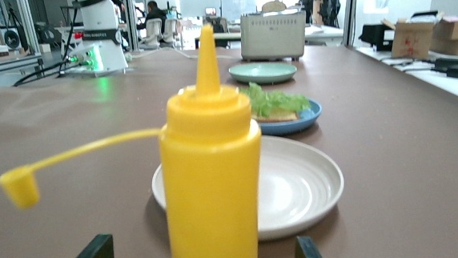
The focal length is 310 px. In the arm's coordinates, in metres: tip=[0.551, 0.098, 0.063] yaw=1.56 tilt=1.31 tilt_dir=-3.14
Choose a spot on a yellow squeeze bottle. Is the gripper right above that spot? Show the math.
Yellow squeeze bottle: pixel (210, 137)
Where the gripper would land: (207, 243)
Offset right in the picture ≈ 0.007 m
Offset up in the picture ≈ -0.017 m, ignoring height (the point only appears above the landing spot because of the viewpoint)
Picture right, in the arm's axes = (cos(yaw), sin(yaw)) = (cos(1.56), sin(1.56)) = (0.011, 1.000)
Picture up, in the arm's axes = (-sin(yaw), cos(yaw)) = (-1.000, 0.011)
Move = offset right * picture right + offset up * picture up = 0.007 * (0.011, 1.000) + (-0.017) * (-1.000, 0.011) = (0.017, 0.007) m
New position = tip + move = (0.551, 0.098) + (0.017, 0.007) = (0.568, 0.105) m
Distance to move = sqrt(0.017^2 + 0.007^2) = 0.018 m
Lined up (within 0.02 m)? 0.018 < 0.02, so yes
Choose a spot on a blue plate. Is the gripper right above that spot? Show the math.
Blue plate: pixel (308, 116)
Where the gripper would land: (207, 243)
Offset right in the picture ≈ 0.147 m
Offset up in the picture ≈ 0.365 m
Picture right, in the arm's axes = (cos(yaw), sin(yaw)) = (cos(1.56), sin(1.56)) = (0.011, 1.000)
Picture up, in the arm's axes = (-sin(yaw), cos(yaw)) = (-1.000, 0.011)
Move = offset right * picture right + offset up * picture up = 0.147 * (0.011, 1.000) + 0.365 * (-1.000, 0.011) = (-0.363, 0.151) m
New position = tip + move = (0.551, 0.098) + (-0.363, 0.151) = (0.188, 0.249) m
Distance to move = sqrt((-0.363)^2 + 0.151^2) = 0.393 m
Lined up (within 0.02 m)? 0.393 >= 0.02, so no
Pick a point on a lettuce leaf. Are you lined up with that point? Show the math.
Lettuce leaf: pixel (266, 102)
Where the gripper would land: (207, 243)
Offset right in the picture ≈ 0.078 m
Offset up in the picture ≈ 0.386 m
Picture right, in the arm's axes = (cos(yaw), sin(yaw)) = (cos(1.56), sin(1.56)) = (0.011, 1.000)
Picture up, in the arm's axes = (-sin(yaw), cos(yaw)) = (-1.000, 0.011)
Move = offset right * picture right + offset up * picture up = 0.078 * (0.011, 1.000) + 0.386 * (-1.000, 0.011) = (-0.385, 0.082) m
New position = tip + move = (0.551, 0.098) + (-0.385, 0.082) = (0.166, 0.180) m
Distance to move = sqrt((-0.385)^2 + 0.082^2) = 0.394 m
Lined up (within 0.02 m)? 0.394 >= 0.02, so no
